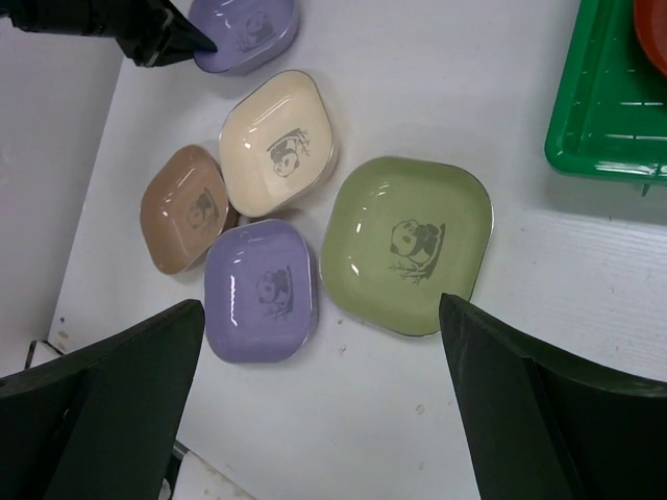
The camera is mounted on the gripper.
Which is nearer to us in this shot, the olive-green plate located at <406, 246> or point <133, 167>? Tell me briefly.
The olive-green plate located at <406, 246> is closer to the camera.
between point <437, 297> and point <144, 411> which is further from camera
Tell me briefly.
That's point <437, 297>.
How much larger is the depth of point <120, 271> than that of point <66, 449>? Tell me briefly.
My estimate is 0.527m.
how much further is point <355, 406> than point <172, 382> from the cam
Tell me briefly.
About 0.261m.
